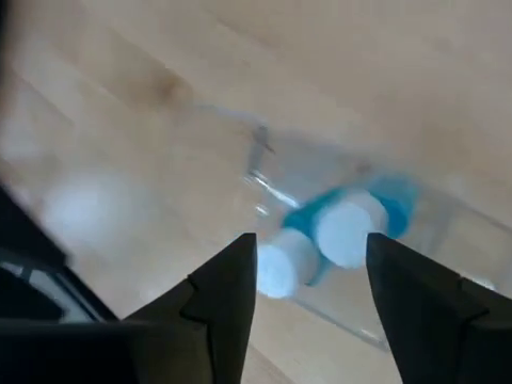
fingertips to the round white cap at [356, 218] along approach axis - 3 cm.
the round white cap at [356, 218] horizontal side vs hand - Right.
